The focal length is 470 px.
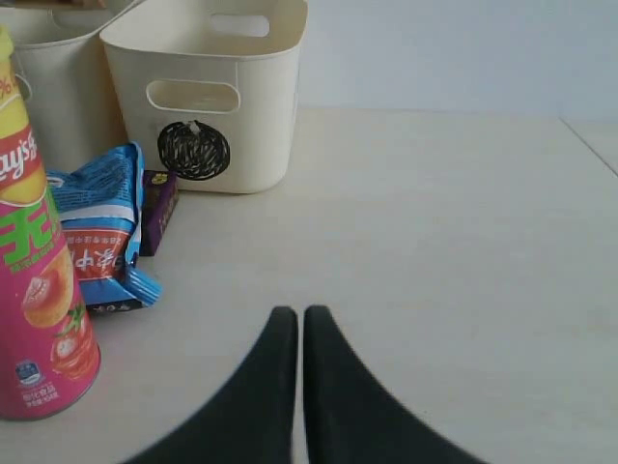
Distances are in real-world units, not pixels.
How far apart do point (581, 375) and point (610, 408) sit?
25 millimetres

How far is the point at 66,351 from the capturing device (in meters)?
0.266

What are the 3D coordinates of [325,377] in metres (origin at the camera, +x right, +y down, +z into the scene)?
(0.003, 0.029, 0.083)

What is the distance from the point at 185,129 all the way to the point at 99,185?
0.347 ft

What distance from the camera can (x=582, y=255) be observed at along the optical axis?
1.372ft

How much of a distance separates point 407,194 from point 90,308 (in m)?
0.310

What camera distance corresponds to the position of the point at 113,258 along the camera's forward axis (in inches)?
11.89

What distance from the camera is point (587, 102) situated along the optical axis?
2.115ft

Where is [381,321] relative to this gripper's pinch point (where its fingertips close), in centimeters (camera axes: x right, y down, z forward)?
(5.5, 4.8, 22.8)

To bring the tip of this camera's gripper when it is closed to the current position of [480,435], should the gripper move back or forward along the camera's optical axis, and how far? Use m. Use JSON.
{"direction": "forward", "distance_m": 0.160}

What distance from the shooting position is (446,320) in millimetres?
351

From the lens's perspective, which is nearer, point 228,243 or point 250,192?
point 228,243

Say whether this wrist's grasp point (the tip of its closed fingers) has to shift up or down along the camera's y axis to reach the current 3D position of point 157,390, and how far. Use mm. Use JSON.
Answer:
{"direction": "down", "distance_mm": 78}

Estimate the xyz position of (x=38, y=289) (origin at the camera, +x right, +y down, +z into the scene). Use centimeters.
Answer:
(-13.1, 3.8, 23.4)

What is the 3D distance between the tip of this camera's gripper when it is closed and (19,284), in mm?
170

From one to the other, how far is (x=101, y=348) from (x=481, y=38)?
1.795 ft

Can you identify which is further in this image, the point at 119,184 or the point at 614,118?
the point at 614,118

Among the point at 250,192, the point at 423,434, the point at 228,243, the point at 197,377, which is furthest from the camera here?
the point at 250,192

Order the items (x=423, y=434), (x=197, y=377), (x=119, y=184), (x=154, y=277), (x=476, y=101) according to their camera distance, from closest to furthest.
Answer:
(x=423, y=434)
(x=197, y=377)
(x=119, y=184)
(x=154, y=277)
(x=476, y=101)

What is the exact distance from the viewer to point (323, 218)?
448mm

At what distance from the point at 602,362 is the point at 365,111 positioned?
42.2 cm

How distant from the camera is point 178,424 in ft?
0.911

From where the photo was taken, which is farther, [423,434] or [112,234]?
[112,234]

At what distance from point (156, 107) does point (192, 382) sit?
23.6cm

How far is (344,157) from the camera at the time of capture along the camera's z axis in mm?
545

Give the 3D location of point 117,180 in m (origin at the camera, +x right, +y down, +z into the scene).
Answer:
(-0.136, -0.023, 0.344)

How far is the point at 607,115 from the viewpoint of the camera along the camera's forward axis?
655 millimetres
